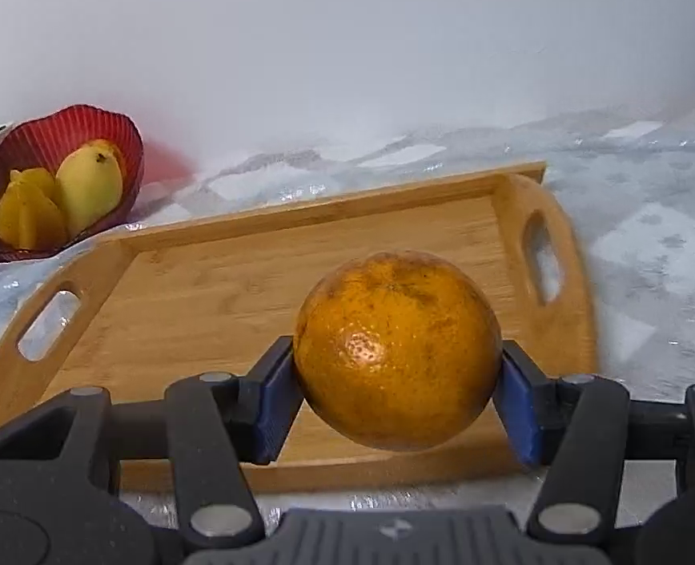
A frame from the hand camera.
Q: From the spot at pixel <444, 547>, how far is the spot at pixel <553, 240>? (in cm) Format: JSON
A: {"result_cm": 28.1}
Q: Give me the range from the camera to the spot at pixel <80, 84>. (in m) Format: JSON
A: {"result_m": 0.693}
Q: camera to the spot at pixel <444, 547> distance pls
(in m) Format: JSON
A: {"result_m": 0.056}
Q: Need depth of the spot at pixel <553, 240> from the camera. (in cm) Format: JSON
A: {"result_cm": 31.3}
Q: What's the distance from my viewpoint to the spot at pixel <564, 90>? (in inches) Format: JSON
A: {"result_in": 25.1}
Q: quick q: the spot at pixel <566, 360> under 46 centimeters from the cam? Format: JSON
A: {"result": true}
